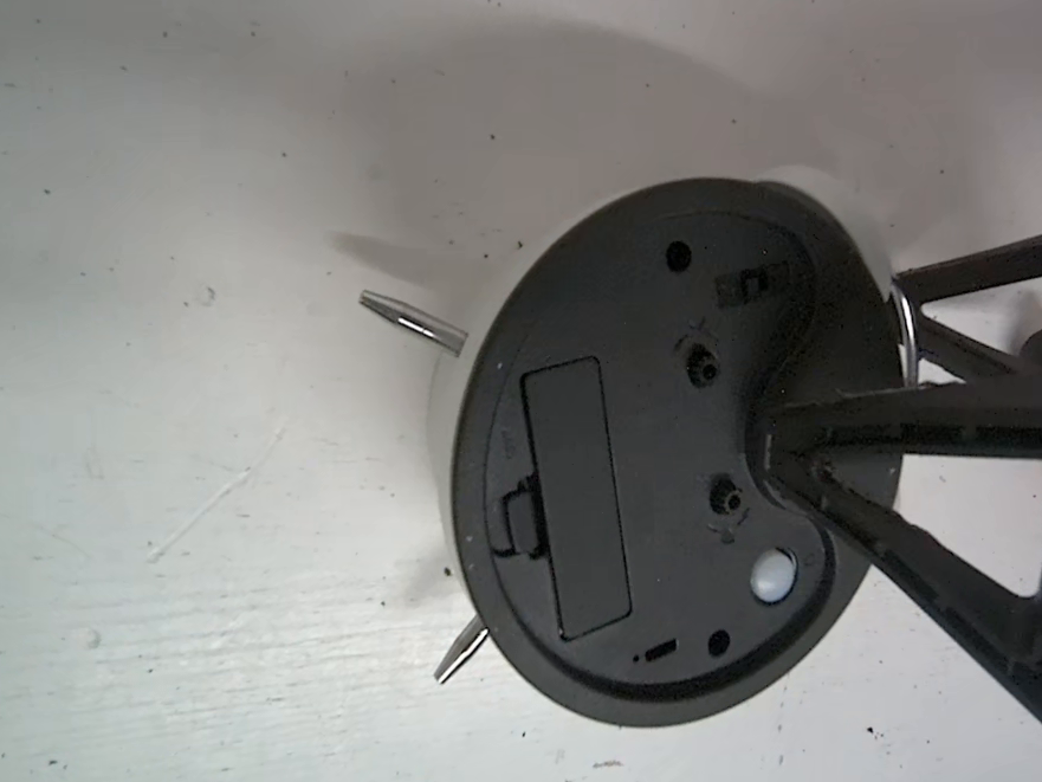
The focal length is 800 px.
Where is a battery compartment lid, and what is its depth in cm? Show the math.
Pixel: (577, 497)
Opposite edges: (558, 363), (594, 629)
Size in pixels = sqrt((594 - 558)^2 + (629 - 363)^2) = 268 px
Actual size ≈ 5.6 cm
Depth = focal length * actual size / size in pixels = 800 * 5.6 / 268 = 16.7 cm
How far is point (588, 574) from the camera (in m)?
0.171
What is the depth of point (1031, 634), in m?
0.136
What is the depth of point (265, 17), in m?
0.173
